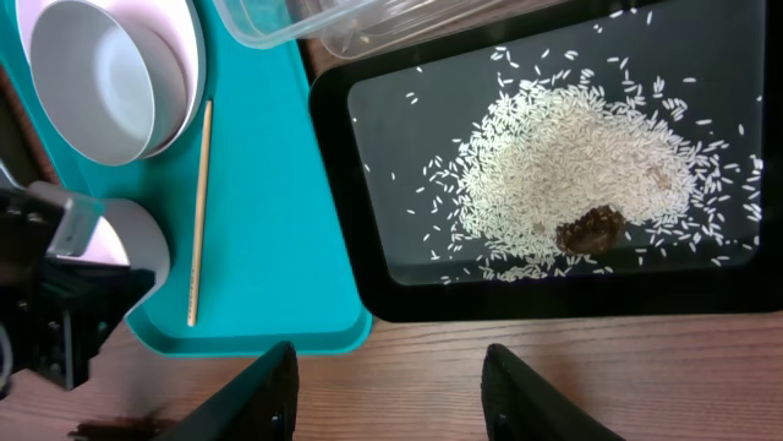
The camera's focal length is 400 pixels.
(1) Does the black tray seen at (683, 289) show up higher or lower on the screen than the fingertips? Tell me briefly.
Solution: In the image, the black tray seen at (683, 289) appears higher than the fingertips.
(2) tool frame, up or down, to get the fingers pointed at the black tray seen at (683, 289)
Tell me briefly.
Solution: Go down.
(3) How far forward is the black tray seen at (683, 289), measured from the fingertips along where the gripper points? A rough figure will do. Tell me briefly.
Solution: Roughly 14 centimetres ahead of the tips.
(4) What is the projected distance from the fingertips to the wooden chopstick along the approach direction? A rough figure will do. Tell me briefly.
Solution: 26 centimetres or so.
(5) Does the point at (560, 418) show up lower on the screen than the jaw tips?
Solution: Yes.
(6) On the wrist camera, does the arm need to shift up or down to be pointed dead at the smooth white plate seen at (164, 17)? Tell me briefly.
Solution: Nudge it up.
